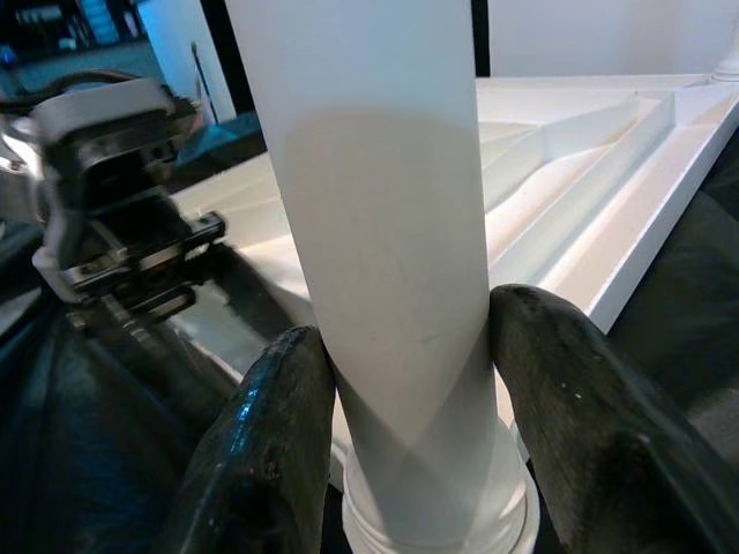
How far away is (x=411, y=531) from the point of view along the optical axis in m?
0.099

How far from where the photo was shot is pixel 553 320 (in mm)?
76

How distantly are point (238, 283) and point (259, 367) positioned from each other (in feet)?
0.470

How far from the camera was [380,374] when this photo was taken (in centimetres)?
8.4

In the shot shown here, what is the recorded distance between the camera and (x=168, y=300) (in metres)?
0.209

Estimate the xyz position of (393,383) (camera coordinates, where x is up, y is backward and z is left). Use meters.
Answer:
(-0.020, -0.084, -0.004)

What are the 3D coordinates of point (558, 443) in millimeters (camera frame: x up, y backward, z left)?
(-24, -64, -26)

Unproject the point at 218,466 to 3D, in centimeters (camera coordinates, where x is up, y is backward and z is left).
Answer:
(-2.5, -5.9, 1.9)

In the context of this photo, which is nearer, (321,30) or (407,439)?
(321,30)

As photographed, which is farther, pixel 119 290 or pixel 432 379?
pixel 119 290

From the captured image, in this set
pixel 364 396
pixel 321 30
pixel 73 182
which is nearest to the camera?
pixel 321 30

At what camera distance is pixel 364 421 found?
0.092 metres

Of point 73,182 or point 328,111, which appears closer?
point 328,111

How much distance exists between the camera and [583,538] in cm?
6.1

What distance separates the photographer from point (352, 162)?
7.1 cm

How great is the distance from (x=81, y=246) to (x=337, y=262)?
15.1 cm

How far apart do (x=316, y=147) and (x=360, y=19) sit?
1.9 centimetres

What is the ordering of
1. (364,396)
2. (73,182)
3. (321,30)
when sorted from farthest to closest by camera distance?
(73,182) → (364,396) → (321,30)

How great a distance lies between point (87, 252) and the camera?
18.6 centimetres

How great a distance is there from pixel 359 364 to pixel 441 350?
0.049 feet

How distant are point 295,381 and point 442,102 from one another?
4.9cm

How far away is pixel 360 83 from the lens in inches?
2.65
